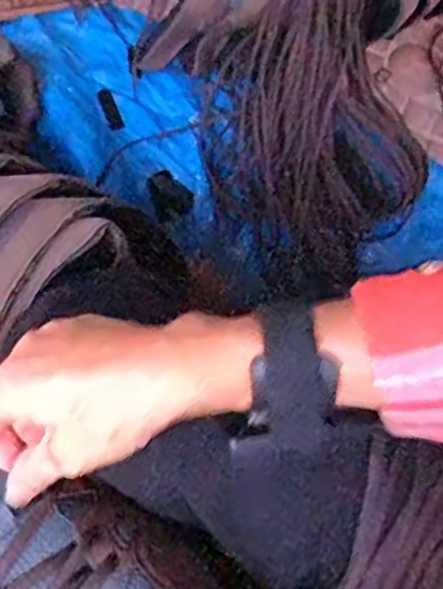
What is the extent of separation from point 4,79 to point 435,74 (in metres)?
0.552

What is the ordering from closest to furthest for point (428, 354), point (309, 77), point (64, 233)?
point (428, 354) → point (64, 233) → point (309, 77)

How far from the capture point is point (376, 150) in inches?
31.80

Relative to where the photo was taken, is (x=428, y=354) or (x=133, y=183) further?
(x=133, y=183)

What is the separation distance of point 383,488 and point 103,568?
0.487ft

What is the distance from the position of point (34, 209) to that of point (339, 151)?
18.24 inches

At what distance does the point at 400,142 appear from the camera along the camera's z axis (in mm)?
822

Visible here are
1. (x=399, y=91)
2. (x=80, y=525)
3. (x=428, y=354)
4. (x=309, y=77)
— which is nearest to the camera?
(x=428, y=354)

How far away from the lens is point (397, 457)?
38.3 centimetres

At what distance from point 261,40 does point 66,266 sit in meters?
0.458

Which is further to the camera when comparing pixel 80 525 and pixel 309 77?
pixel 309 77

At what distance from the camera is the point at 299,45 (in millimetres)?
761

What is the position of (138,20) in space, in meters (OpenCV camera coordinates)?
(-0.108, -0.359, 0.872)

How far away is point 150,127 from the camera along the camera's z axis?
82.8 centimetres

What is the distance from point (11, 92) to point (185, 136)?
0.686 feet

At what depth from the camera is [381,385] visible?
29.8 cm

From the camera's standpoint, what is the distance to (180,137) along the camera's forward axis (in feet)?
2.680

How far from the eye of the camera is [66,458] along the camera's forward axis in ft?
1.067

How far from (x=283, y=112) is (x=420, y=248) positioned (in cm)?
22.4

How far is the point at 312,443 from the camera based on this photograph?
39.3cm

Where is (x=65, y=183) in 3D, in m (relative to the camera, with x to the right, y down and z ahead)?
(-0.108, -0.077, 0.469)

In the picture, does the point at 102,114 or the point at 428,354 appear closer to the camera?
the point at 428,354

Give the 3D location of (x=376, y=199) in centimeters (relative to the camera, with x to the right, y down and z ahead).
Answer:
(17.9, -11.2, 81.5)
